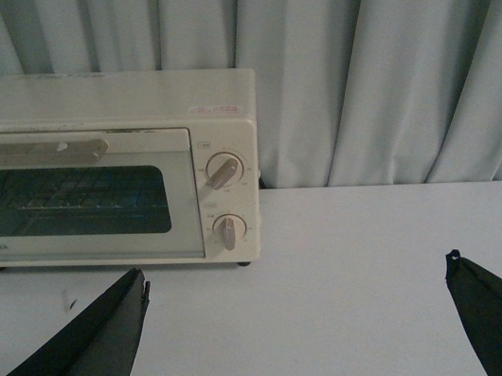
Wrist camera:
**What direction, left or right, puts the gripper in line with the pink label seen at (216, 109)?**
left

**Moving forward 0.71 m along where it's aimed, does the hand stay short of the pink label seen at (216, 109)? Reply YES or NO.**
NO

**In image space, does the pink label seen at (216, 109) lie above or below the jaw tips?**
above

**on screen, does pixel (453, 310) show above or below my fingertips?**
below

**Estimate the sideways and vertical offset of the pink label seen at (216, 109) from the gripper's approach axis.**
0.043 m left / 0.052 m down

